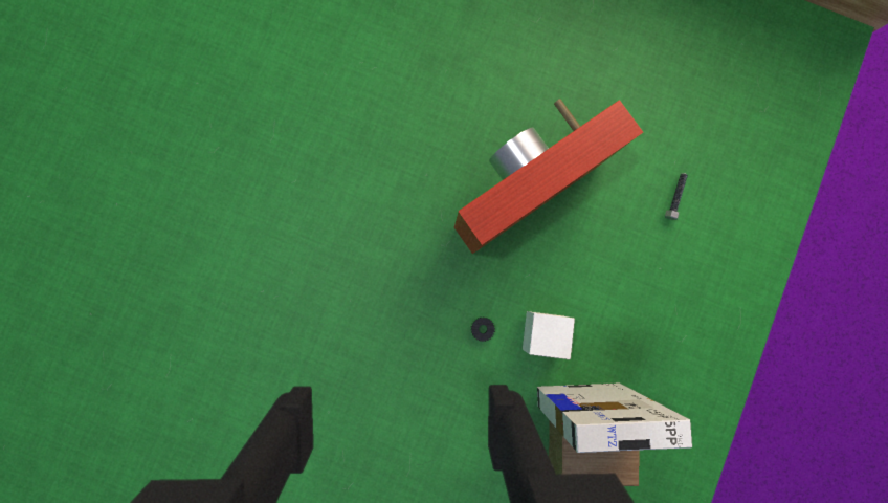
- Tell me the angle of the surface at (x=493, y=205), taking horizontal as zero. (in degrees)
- Roughly 0 deg
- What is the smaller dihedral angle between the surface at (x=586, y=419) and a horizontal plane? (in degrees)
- Roughly 89 deg
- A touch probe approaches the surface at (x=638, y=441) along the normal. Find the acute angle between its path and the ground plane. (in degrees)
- Roughly 90 deg
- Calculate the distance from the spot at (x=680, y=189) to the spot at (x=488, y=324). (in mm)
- Roughly 250 millimetres
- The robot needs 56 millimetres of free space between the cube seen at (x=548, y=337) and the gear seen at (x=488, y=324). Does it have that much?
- No
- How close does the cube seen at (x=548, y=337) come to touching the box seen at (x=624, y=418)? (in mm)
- Roughly 32 millimetres
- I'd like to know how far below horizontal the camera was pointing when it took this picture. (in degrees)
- Roughly 86 deg
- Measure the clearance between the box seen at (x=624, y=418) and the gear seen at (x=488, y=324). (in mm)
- Roughly 70 millimetres
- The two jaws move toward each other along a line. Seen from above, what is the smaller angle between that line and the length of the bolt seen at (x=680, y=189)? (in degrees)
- Roughly 71 deg
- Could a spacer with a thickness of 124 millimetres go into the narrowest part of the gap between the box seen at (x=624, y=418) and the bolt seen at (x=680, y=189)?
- Yes
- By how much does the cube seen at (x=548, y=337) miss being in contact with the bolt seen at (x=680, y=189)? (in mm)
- Roughly 152 millimetres
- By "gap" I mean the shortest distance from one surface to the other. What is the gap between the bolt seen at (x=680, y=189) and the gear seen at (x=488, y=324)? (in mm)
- Roughly 216 millimetres
